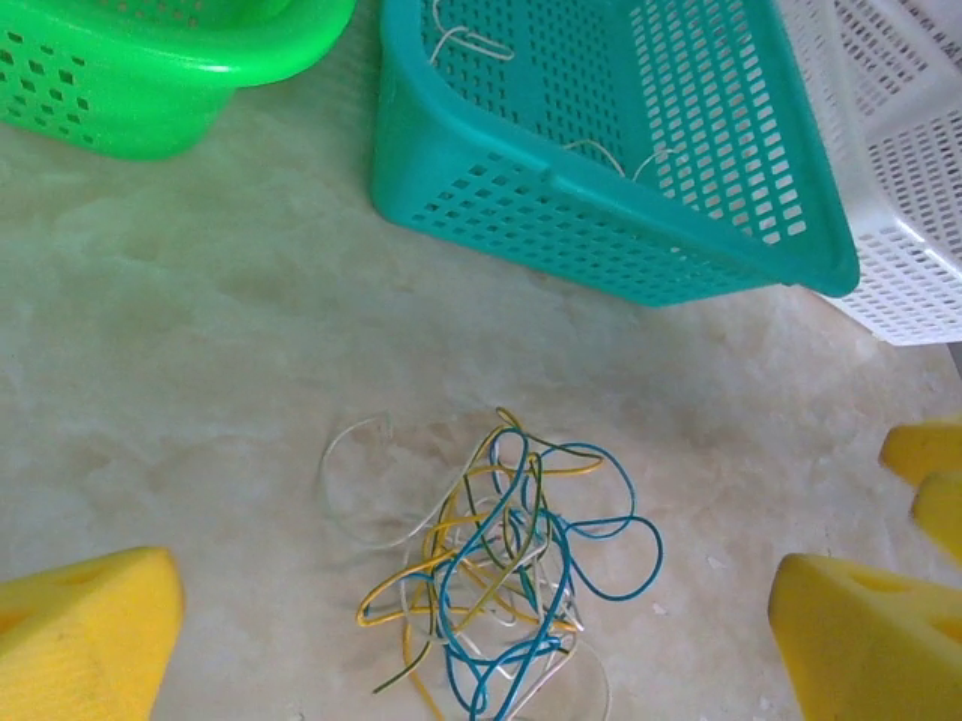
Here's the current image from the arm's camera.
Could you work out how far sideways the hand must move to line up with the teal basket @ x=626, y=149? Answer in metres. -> 0.105 metres right
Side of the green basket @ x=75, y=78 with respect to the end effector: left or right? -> Left
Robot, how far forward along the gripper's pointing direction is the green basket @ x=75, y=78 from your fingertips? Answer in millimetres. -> 124 millimetres
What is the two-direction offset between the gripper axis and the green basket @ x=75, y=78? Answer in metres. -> 0.120 metres left and 0.072 metres up
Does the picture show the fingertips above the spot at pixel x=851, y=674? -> Yes
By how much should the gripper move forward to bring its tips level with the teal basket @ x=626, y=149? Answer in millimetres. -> 368 millimetres
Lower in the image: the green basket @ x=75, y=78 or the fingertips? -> The fingertips
